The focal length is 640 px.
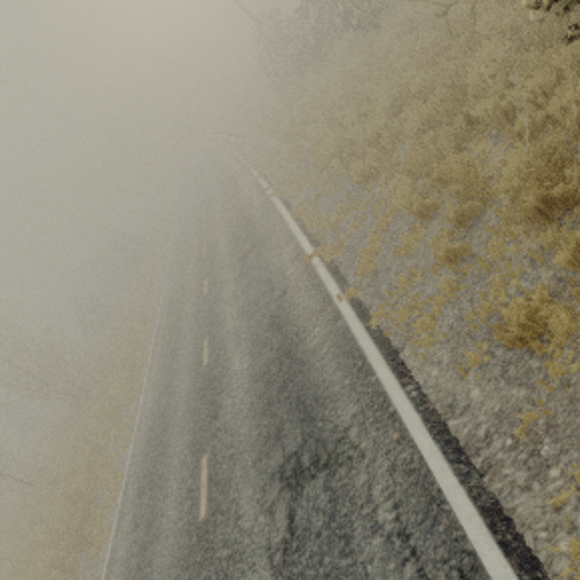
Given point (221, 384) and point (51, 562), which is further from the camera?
point (51, 562)

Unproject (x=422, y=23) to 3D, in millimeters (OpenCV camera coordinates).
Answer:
(3515, -6827, 16798)

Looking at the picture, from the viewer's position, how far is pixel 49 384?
29.9 meters

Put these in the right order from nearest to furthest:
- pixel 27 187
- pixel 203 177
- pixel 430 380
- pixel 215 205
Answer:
pixel 430 380, pixel 215 205, pixel 203 177, pixel 27 187

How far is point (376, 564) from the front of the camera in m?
5.49

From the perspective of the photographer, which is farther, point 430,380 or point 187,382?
point 187,382

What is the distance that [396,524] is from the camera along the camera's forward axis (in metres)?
5.61

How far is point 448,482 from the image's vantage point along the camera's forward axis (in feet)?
17.7

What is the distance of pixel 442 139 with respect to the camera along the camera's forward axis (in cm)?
1023

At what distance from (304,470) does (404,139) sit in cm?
802

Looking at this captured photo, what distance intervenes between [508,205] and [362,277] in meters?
3.19

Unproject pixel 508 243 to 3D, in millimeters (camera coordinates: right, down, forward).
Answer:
(2564, -528, 7231)

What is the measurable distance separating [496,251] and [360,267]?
3898mm

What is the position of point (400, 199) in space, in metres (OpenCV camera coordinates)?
(1.76, -1.38, 9.96)

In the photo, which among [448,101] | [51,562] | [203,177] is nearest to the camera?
[448,101]

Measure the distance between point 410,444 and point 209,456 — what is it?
5.57 metres

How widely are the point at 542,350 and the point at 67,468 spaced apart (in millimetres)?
19674

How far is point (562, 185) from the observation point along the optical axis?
20.9ft

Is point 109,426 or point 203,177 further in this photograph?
point 203,177

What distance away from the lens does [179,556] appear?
951 cm

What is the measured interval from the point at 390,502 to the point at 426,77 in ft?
33.0
